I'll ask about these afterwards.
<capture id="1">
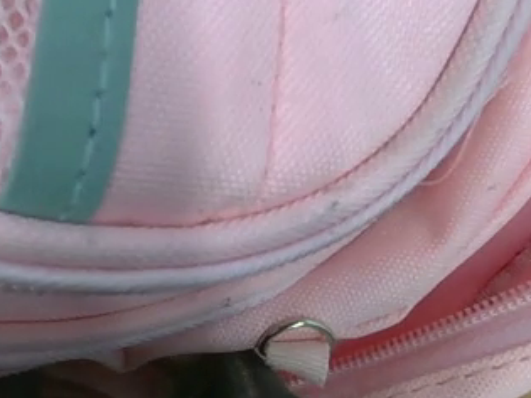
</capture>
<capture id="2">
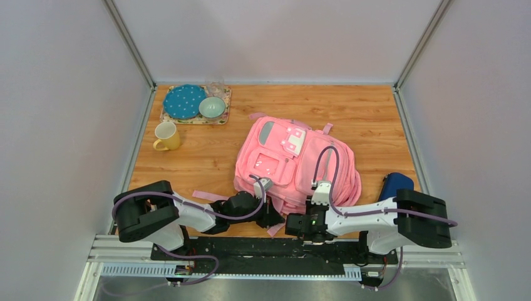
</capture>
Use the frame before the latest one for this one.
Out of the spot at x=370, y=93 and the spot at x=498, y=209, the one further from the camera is the spot at x=498, y=209.
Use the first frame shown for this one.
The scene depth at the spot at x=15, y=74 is seven centimetres.
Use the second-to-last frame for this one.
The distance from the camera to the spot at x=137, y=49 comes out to eight centimetres.
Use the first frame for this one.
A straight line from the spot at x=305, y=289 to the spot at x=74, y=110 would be six centimetres long.
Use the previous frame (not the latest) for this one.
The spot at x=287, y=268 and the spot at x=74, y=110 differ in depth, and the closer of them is the spot at x=74, y=110.
